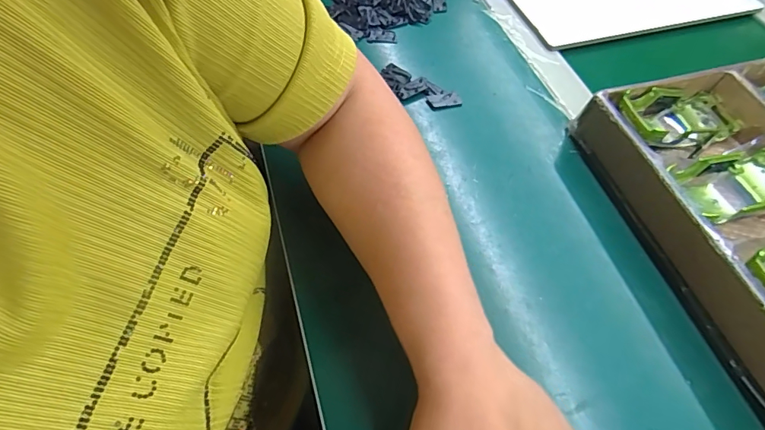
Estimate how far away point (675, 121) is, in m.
0.413
